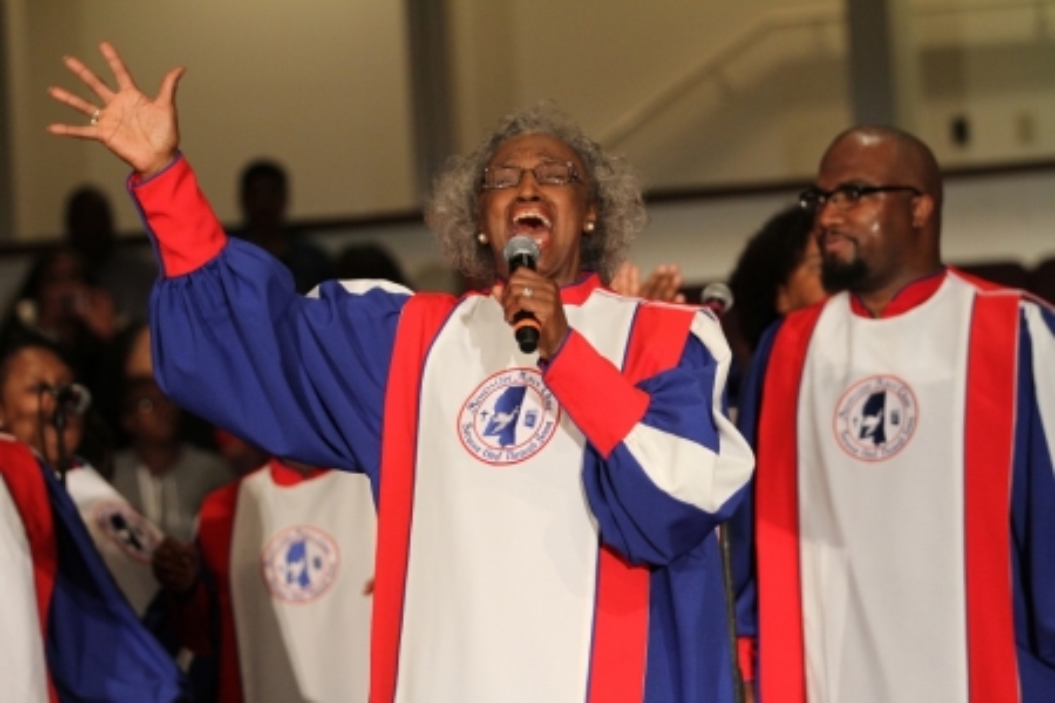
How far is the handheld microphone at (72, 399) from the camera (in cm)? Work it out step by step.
Edges: (54, 387), (84, 414)
Physical size parallel to the image plane ≈ 12.0 cm
Size in the image = √((84 − 54)² + (414 − 387)²) = 40 px
Focal length ≈ 2920 px
Distance = focal length × physical size / size in the image = 2920 × 12.0 / 40 = 876.0 cm
